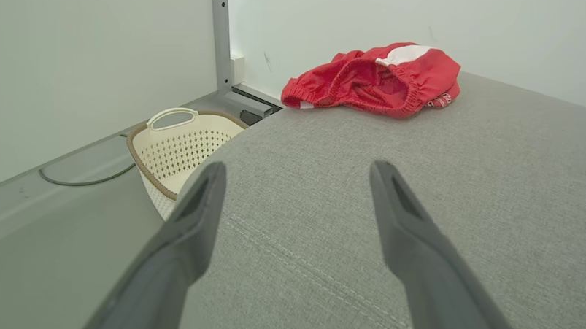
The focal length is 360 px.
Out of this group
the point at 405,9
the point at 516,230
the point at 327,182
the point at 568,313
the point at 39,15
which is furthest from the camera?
the point at 405,9

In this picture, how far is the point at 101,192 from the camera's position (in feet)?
2.618

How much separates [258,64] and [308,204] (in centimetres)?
85.0

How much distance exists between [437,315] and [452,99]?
16.80 inches

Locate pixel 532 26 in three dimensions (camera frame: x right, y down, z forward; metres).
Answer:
(0.446, -0.257, 0.638)

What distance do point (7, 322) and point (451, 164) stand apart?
67.4cm

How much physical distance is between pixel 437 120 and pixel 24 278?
70.7 centimetres

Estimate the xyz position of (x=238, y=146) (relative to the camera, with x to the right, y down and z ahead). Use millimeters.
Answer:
(-60, -21, 399)

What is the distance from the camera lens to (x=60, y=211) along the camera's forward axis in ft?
2.429

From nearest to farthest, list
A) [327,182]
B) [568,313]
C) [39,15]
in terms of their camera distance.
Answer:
1. [568,313]
2. [327,182]
3. [39,15]

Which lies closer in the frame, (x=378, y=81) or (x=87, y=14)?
(x=378, y=81)

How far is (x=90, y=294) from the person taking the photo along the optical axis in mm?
582

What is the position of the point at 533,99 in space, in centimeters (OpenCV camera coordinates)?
(32.3, -8.7, 46.3)

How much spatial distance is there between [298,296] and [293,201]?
86 millimetres

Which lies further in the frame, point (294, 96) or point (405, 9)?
point (405, 9)

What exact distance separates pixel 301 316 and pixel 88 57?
28.59 inches

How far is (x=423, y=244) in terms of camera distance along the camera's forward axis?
0.249 ft

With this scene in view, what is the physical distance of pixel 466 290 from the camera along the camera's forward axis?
6.6 centimetres

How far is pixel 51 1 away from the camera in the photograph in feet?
2.100

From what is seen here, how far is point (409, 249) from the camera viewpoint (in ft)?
0.259

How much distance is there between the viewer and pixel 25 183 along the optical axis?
0.752m

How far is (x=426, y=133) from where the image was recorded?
1.259 feet

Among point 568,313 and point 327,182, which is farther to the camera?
point 327,182
